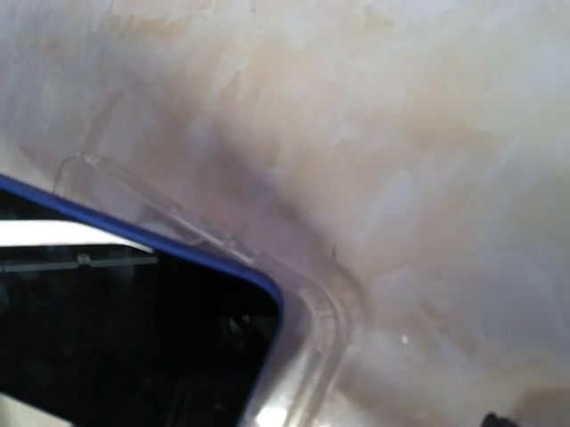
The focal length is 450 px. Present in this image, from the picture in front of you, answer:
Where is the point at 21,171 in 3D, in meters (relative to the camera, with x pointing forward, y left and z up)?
(0.245, 0.152, 0.025)

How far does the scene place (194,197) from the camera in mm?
159

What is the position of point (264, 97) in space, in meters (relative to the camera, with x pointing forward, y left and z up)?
(0.147, 0.005, 0.038)

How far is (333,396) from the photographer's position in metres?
0.120

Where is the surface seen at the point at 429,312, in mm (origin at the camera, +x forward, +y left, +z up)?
(108, -37, -25)

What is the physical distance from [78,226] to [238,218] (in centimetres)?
5.3

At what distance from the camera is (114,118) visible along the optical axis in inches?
7.68

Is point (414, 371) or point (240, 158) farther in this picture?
point (240, 158)

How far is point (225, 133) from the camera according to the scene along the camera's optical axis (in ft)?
0.508

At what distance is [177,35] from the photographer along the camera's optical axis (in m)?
0.178

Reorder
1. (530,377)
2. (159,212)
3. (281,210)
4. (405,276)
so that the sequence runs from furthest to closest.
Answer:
(159,212)
(281,210)
(405,276)
(530,377)

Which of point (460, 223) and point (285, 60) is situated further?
point (285, 60)

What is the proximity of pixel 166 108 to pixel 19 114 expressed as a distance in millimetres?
148

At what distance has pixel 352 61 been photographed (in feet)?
0.428

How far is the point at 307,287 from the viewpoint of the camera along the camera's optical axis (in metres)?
0.129

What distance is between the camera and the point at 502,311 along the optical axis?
0.099m

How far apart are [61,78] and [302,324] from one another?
0.197 metres

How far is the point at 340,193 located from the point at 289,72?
0.045 m

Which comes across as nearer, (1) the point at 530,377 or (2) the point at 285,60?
(1) the point at 530,377

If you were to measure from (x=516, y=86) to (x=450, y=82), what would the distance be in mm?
17

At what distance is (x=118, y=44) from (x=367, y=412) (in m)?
0.190

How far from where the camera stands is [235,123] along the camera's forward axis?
153 mm

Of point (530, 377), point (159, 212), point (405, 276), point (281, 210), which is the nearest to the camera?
point (530, 377)
